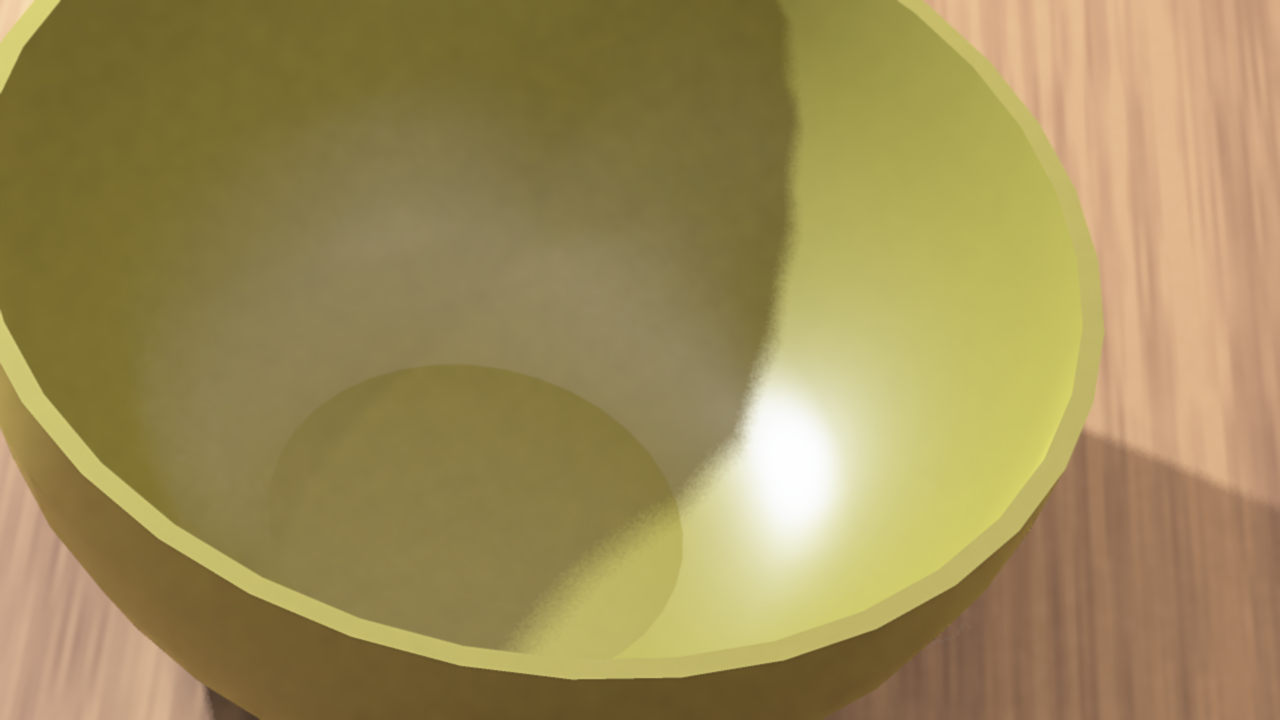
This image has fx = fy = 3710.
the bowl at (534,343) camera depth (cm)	56
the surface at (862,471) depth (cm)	54
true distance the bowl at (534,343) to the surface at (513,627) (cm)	5
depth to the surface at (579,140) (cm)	56
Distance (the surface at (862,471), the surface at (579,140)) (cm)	7
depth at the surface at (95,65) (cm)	52
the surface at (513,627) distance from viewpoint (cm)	52
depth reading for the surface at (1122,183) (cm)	61
